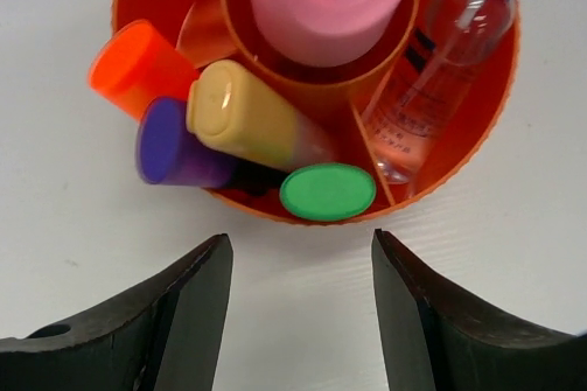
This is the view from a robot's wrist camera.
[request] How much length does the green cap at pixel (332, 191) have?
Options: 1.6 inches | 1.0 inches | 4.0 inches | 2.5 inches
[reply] 1.0 inches
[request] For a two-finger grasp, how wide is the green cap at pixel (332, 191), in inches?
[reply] 0.6 inches
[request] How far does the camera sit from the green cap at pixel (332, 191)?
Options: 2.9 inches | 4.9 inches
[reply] 4.9 inches
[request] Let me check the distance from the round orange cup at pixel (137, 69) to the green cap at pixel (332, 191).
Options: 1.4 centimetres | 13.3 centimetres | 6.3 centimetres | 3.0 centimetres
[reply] 6.3 centimetres
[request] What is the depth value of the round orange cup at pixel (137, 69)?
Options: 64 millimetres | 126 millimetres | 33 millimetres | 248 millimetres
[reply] 126 millimetres
